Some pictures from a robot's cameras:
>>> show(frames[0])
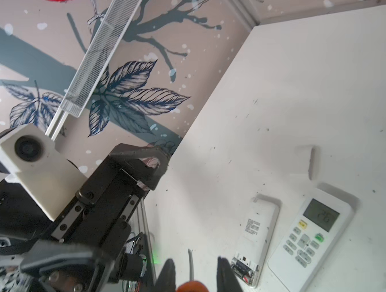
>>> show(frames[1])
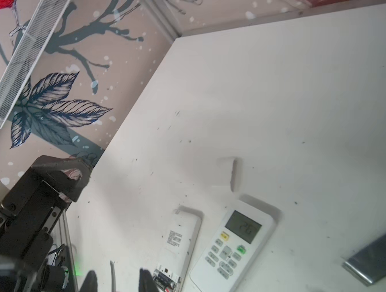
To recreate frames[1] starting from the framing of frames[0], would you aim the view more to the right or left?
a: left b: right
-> b
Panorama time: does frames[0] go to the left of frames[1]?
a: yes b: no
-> a
